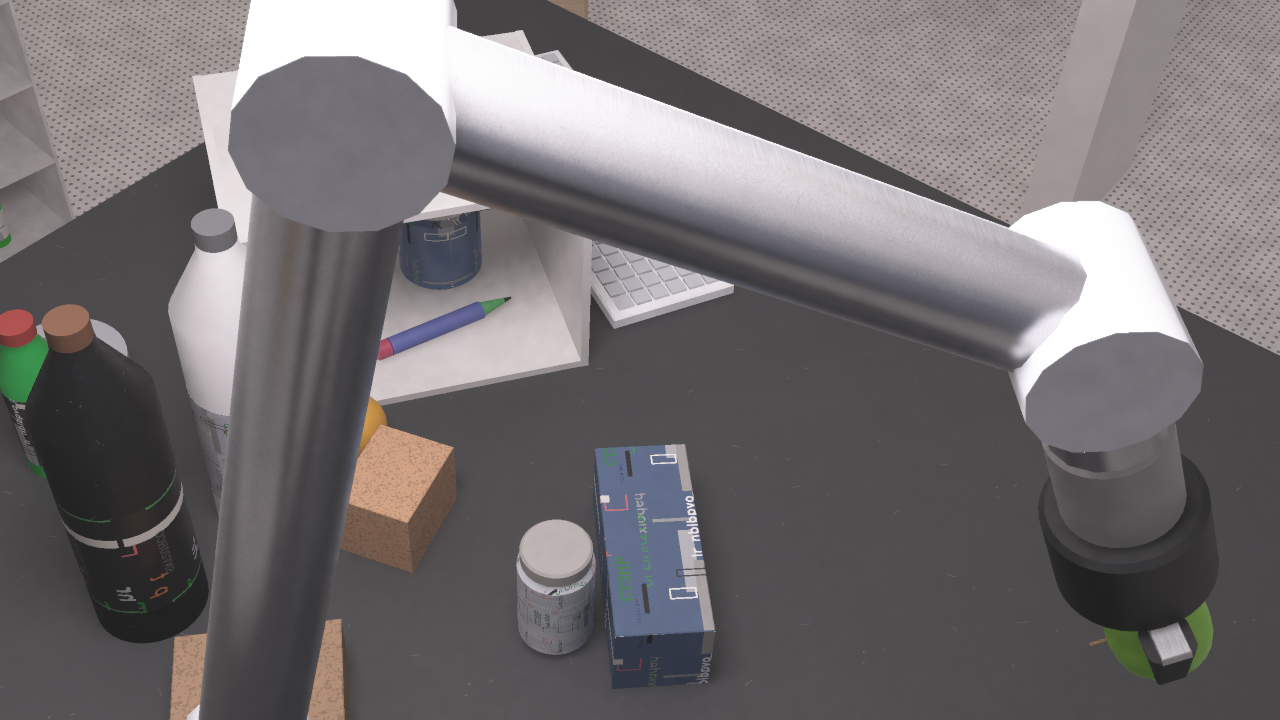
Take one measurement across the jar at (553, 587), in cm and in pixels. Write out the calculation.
True size ≈ 5.8 cm
Edge pixels: (517, 587), (594, 587)
Size in pixels = 594 - 517 = 77 px
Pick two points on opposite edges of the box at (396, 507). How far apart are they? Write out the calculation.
True size ≈ 10.7 cm
Edge pixels: (379, 561), (420, 437)
Size in pixels = sqrt((420 - 379)^2 + (561 - 437)^2) = 131 px
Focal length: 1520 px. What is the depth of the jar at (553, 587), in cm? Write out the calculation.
Distance from the camera = focal length * true size / size in pixels = 1520 * 5.8 / 77 = 114.5 cm
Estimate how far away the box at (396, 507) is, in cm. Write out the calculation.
Distance from the camera = focal length * true size / size in pixels = 1520 * 10.7 / 131 = 124.2 cm
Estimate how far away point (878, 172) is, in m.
1.648
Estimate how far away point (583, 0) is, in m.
2.508
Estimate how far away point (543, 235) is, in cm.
147.4
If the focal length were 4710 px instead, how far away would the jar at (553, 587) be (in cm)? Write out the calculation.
Distance from the camera = focal length * true size / size in pixels = 4710 * 5.8 / 77 = 354.8 cm
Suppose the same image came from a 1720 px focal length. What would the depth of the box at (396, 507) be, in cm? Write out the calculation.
Distance from the camera = focal length * true size / size in pixels = 1720 * 10.7 / 131 = 140.5 cm
